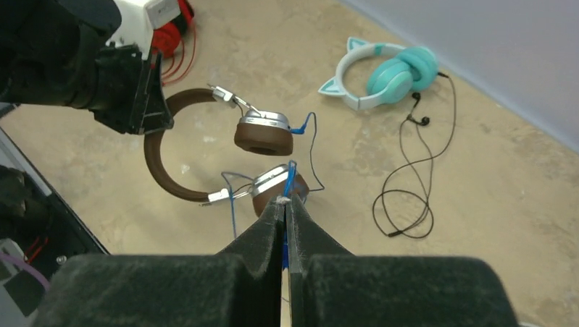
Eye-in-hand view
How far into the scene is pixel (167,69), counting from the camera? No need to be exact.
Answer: It's roughly 65 centimetres from the lens.
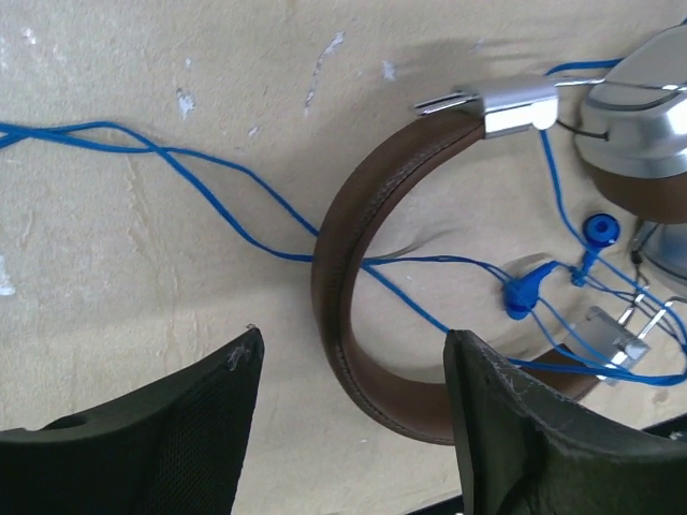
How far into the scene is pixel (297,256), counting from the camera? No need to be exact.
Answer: It's roughly 18 centimetres from the lens.
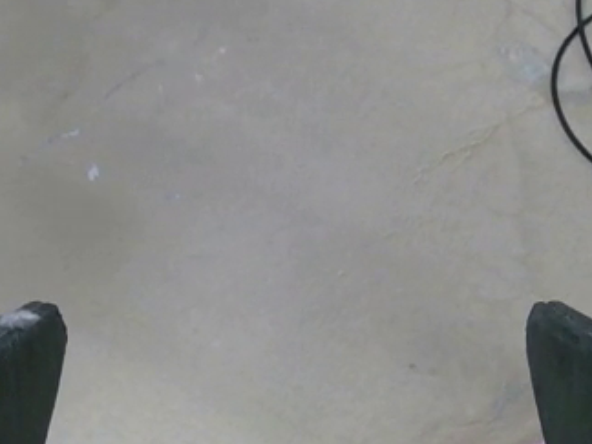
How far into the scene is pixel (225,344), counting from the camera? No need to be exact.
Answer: It's roughly 30 centimetres from the lens.
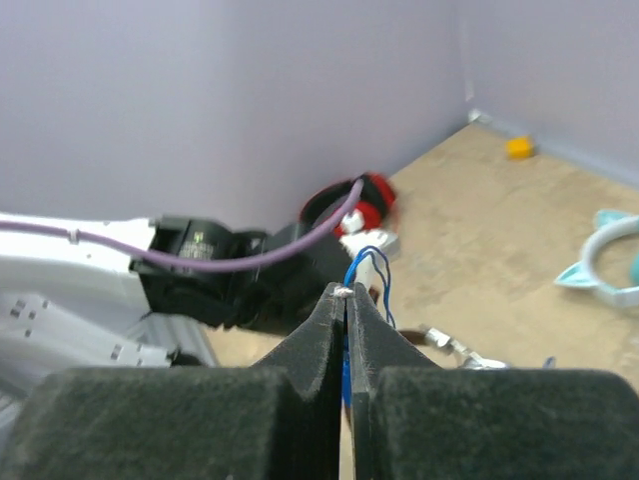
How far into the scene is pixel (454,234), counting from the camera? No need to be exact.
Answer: It's roughly 74 centimetres from the lens.
